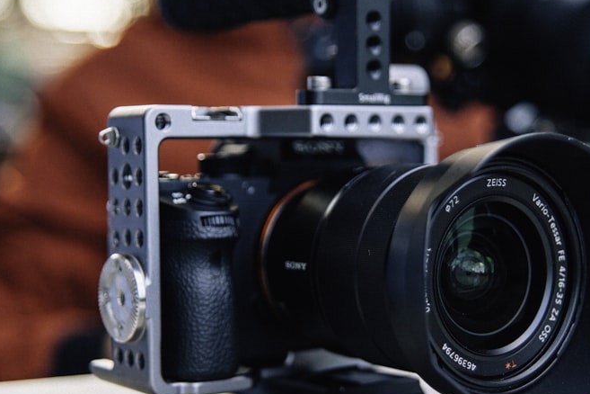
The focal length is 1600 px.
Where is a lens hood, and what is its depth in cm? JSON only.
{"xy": [560, 307], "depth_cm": 57.1}
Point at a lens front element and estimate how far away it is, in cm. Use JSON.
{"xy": [500, 277], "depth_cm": 57.1}
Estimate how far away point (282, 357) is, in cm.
63.3
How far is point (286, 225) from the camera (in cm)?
61.2
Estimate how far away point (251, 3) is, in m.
0.636
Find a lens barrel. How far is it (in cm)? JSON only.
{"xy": [461, 272], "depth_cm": 55.6}
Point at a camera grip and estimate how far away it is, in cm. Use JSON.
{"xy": [197, 293], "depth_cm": 58.8}
